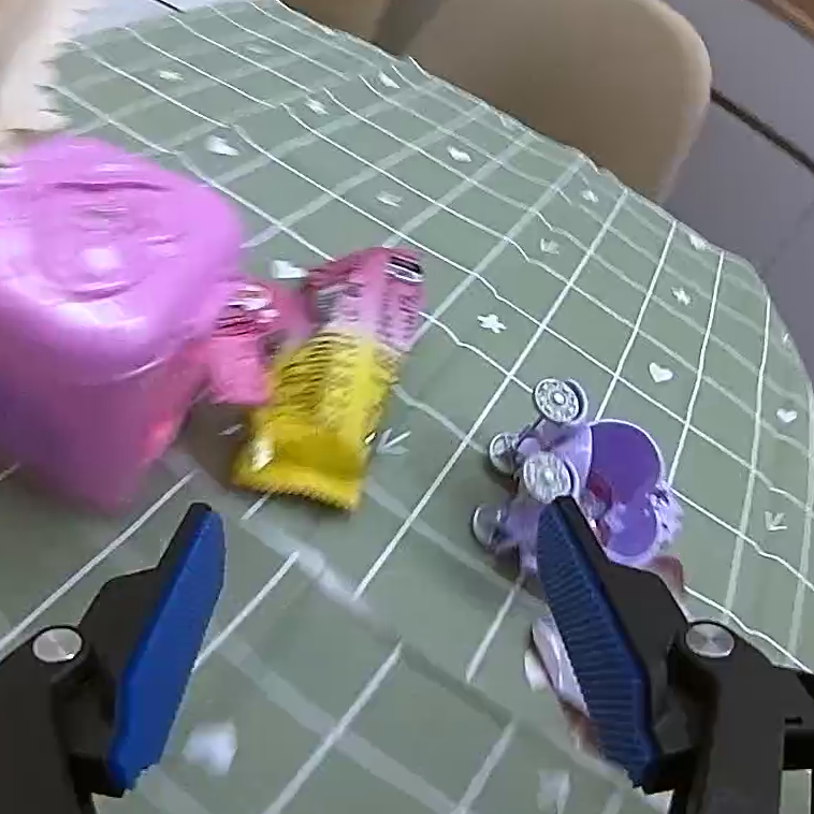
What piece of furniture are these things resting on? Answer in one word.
Table
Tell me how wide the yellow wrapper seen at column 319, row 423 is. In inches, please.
1.8 in.
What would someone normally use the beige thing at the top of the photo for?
Sitting on
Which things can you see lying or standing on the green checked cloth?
A pink container, pink and yellow wrappers, a purple wheeled toy
